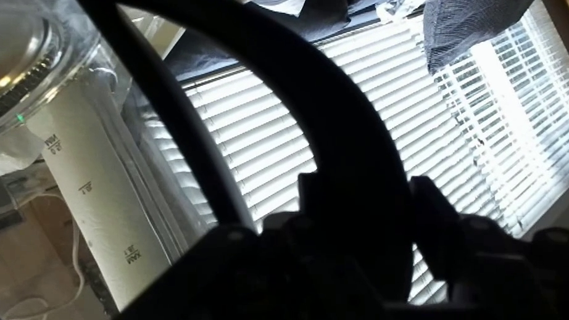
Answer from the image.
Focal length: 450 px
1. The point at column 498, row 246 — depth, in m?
0.11 m
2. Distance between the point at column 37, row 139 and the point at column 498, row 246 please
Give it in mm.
409 mm
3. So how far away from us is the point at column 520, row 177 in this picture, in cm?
214 cm
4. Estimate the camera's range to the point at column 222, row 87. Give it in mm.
1457 mm
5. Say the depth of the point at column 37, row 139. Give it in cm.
41 cm
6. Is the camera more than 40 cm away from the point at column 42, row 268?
Yes
